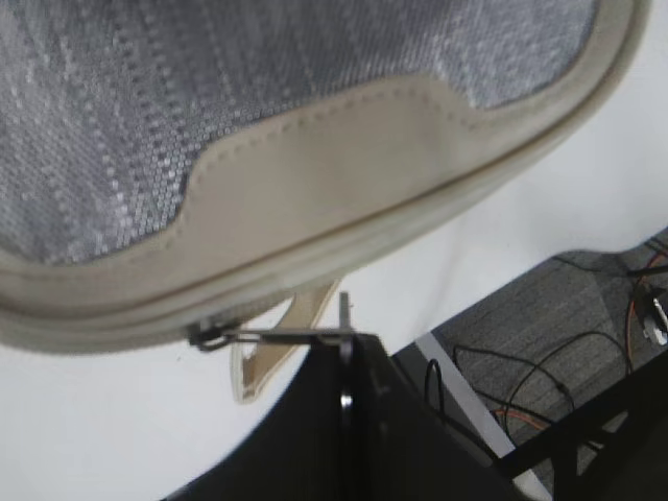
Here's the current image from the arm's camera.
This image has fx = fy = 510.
Can you measure the spot seen at (343,244) to the surface at (537,37) in centimeters? No need to be exact.
Answer:
6
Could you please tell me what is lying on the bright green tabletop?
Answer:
The tabletop is white rather than green, and a grey fabric item with beige trim is on it.
Distance of the spot seen at (343,244) from camera < 18 cm? (yes/no)
Answer:
yes
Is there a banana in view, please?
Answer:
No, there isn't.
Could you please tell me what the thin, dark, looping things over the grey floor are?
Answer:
Cables
Depth estimate for the surface at (407,173), please. I need it in centimeters. No need to be exact.
Answer:
11
